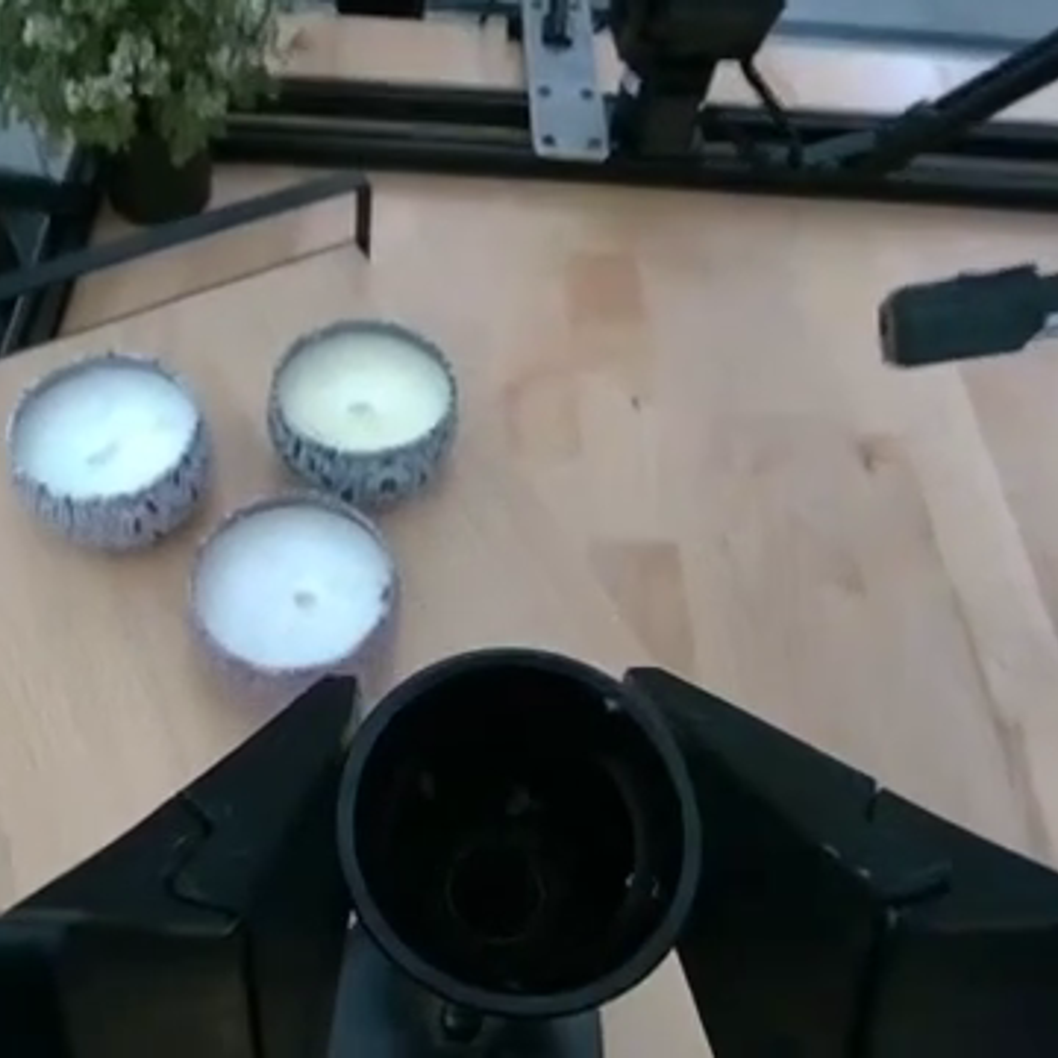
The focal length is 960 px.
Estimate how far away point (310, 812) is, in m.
0.08
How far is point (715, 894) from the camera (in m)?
0.08
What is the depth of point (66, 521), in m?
0.29
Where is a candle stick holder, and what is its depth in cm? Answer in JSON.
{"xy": [110, 445], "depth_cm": 29.1}
